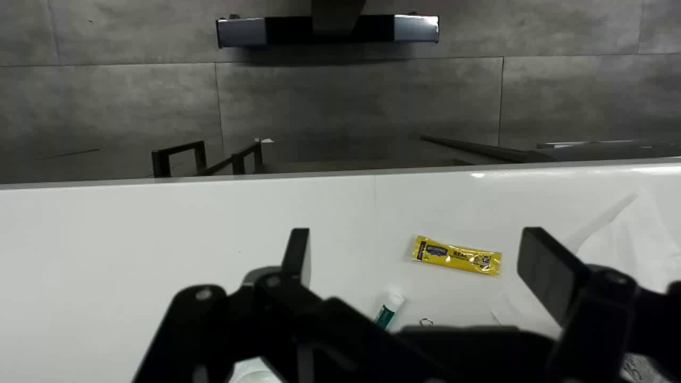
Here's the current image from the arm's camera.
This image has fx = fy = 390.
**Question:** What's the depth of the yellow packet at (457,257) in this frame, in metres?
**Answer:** 0.453

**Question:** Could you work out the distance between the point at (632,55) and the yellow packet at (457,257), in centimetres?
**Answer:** 128.2

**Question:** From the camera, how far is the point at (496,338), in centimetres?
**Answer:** 9.5

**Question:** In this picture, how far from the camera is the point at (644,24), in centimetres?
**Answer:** 126.2

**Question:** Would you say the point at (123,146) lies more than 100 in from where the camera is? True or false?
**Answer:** False

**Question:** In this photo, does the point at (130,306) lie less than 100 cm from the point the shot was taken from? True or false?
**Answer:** True

